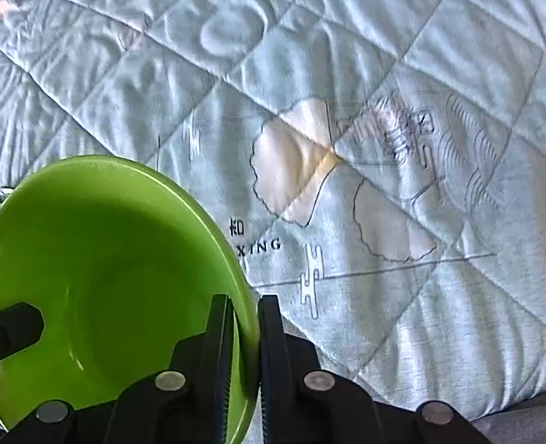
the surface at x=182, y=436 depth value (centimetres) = 6.7
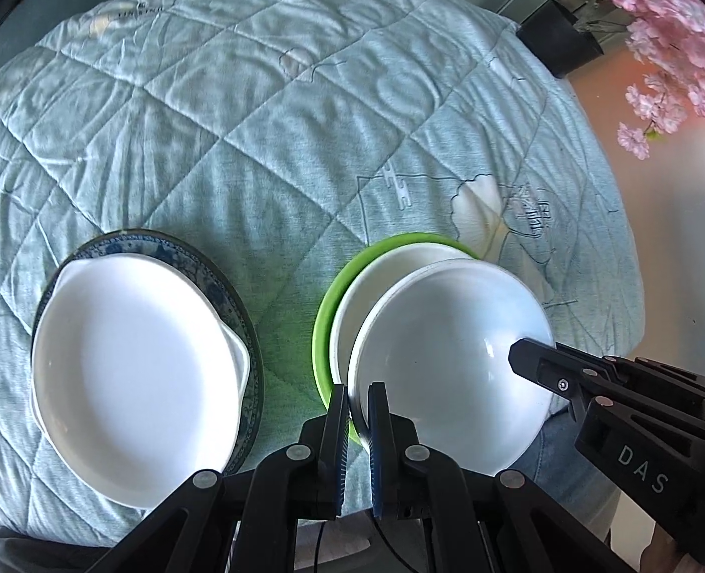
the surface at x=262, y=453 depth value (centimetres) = 16.8
